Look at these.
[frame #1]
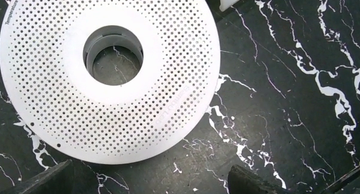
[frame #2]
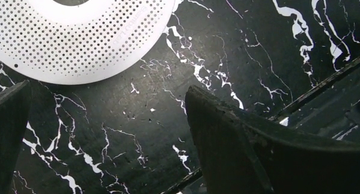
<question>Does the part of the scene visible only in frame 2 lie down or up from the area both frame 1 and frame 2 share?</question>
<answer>Down.</answer>
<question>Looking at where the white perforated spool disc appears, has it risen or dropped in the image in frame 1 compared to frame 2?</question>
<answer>Dropped.</answer>
